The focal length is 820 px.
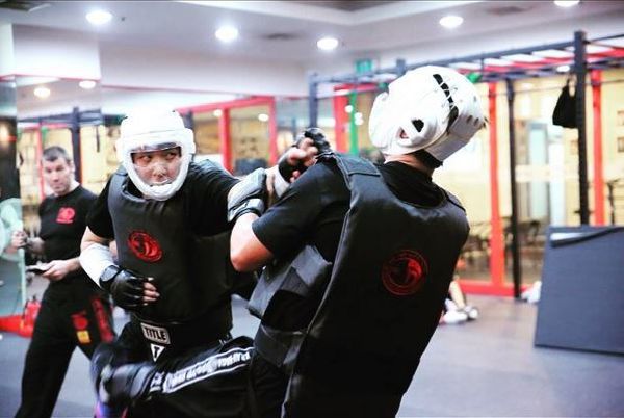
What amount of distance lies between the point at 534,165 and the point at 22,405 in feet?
20.3

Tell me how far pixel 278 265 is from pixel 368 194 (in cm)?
29

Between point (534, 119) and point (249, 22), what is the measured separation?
3146mm

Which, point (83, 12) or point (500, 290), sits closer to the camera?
point (83, 12)

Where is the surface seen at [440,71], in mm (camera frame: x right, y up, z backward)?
(315, 338, -2002)

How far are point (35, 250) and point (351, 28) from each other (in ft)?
16.4

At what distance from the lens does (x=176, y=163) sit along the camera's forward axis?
254cm

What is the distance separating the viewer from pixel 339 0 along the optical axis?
25.4ft

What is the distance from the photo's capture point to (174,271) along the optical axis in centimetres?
248

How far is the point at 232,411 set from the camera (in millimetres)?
2133

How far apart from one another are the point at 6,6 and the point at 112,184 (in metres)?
4.69

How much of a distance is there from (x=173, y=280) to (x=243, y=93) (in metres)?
8.13

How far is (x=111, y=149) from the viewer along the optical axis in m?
7.94

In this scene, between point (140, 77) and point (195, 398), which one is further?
point (140, 77)

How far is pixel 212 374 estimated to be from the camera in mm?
2180

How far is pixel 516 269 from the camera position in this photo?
8453 millimetres

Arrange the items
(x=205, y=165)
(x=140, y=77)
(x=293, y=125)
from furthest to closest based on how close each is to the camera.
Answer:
(x=293, y=125), (x=140, y=77), (x=205, y=165)

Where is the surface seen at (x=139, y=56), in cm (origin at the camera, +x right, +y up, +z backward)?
(-198, 175, -938)

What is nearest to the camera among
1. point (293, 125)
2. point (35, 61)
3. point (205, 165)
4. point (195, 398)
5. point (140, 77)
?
point (195, 398)

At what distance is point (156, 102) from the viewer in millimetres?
11039

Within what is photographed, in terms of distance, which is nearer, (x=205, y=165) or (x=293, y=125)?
(x=205, y=165)

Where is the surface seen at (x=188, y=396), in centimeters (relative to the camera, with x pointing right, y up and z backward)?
(-33, -51, -221)

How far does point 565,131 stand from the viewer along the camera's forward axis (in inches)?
329
